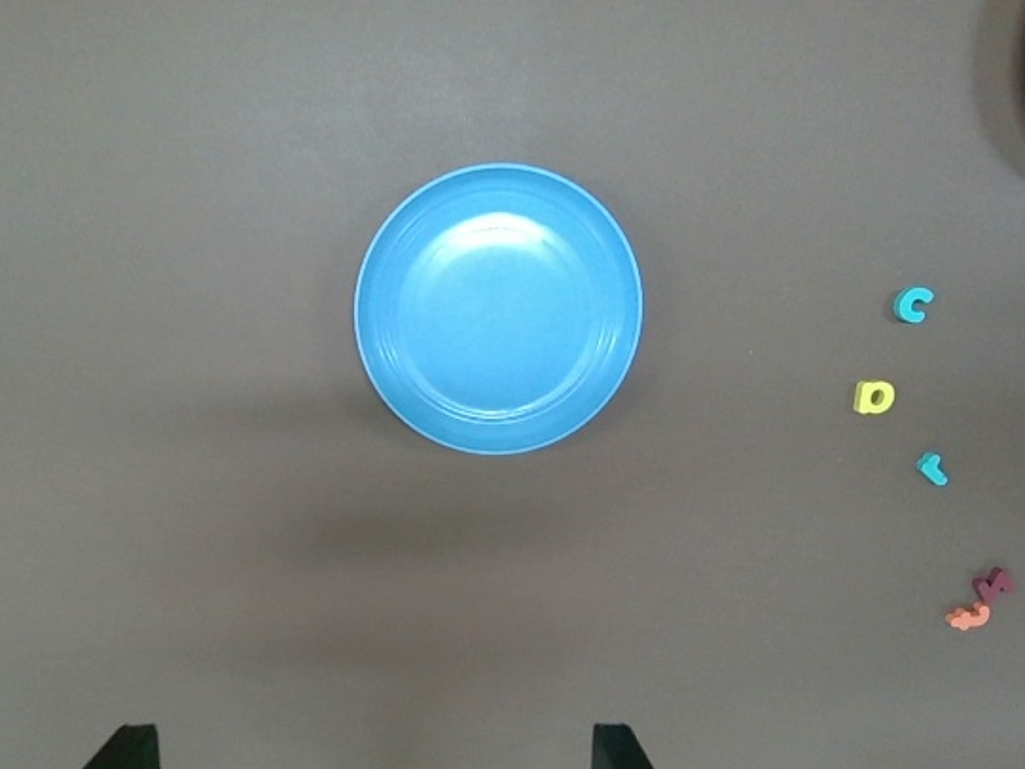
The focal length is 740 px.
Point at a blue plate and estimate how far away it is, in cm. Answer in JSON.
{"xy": [499, 309], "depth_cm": 52.0}
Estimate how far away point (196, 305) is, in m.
0.523
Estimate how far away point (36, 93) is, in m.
0.484
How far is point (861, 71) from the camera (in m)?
0.482
